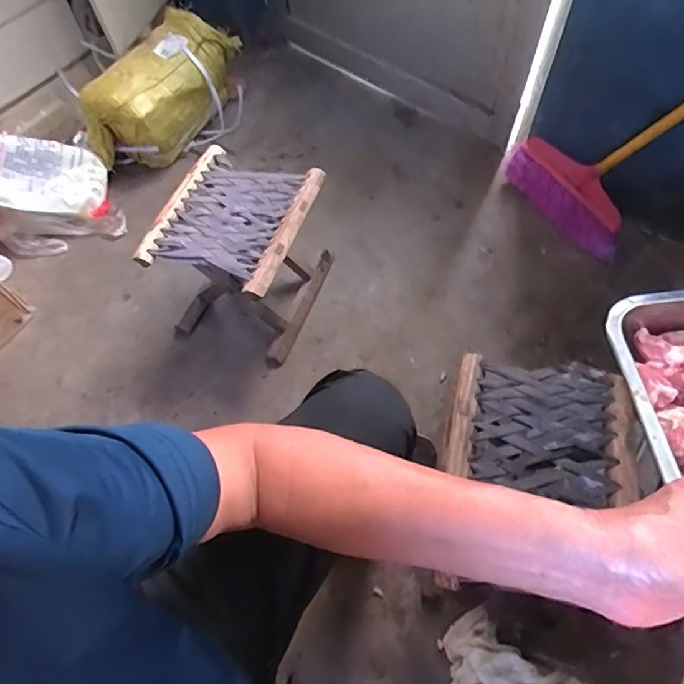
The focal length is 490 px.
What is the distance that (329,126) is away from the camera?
1.233m

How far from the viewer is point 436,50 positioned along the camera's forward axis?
1.133m

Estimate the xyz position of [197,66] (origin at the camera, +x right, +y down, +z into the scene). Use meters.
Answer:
(-0.331, -0.629, 1.122)

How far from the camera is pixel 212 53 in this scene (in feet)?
3.779

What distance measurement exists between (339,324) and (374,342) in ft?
0.265

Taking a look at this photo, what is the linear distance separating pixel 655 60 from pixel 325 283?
69.3cm

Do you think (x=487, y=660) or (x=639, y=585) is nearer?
(x=639, y=585)

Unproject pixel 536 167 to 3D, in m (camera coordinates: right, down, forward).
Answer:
(0.420, -0.375, 1.058)

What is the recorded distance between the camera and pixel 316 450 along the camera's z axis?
34.5 centimetres

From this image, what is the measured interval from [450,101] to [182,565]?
3.845ft

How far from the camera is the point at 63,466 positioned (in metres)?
0.229

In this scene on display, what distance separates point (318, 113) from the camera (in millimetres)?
1239

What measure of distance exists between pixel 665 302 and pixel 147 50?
1.085 meters

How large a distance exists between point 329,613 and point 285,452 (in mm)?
542

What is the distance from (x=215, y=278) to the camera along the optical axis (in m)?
0.905

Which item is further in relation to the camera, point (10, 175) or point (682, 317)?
point (10, 175)

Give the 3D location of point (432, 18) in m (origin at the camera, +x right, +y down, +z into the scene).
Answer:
(0.200, -0.720, 1.091)

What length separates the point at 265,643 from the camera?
0.418m

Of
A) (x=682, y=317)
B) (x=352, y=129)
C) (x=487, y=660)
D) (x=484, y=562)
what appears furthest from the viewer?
(x=352, y=129)

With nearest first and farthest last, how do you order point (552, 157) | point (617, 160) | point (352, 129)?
point (617, 160), point (552, 157), point (352, 129)

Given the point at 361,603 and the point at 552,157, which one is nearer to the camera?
the point at 361,603

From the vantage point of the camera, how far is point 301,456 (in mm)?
342

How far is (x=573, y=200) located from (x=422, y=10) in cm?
54.0
